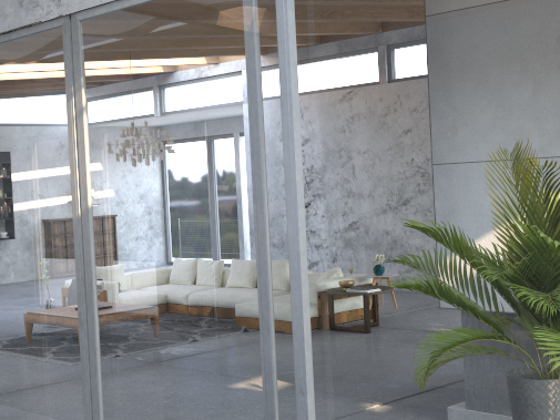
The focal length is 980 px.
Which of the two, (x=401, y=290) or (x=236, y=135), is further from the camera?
(x=236, y=135)

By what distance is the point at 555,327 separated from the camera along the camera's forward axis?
12.6 feet

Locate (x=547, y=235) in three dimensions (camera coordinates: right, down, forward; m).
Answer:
(1.03, 0.10, 3.84)

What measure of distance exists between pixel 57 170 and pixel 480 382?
3161 mm

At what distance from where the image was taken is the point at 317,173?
15.3ft

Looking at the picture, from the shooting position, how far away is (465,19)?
4048 mm

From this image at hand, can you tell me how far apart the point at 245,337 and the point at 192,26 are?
5.38 ft

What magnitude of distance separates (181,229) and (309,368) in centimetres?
111

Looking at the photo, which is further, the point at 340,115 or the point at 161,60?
the point at 161,60

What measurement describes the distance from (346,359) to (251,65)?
4.91ft

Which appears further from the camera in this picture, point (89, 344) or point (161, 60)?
point (89, 344)

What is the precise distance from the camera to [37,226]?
20.8 feet

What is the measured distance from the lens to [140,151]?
18.1 feet

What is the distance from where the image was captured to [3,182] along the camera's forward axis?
660 cm

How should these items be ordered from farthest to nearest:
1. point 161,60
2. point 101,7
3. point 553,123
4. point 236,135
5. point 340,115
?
point 101,7 > point 161,60 > point 236,135 > point 340,115 > point 553,123

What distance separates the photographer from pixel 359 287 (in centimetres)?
453

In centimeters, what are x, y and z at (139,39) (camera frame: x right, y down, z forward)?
(-79, -95, 546)

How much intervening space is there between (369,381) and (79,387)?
2.30 m

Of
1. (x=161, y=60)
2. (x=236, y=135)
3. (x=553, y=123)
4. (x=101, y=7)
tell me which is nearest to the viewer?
(x=553, y=123)

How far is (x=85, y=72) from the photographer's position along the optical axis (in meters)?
5.84

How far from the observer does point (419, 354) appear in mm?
4308

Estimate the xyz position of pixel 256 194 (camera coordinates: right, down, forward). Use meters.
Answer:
(-0.12, -0.08, 4.85)

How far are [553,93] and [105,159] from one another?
2.85 metres
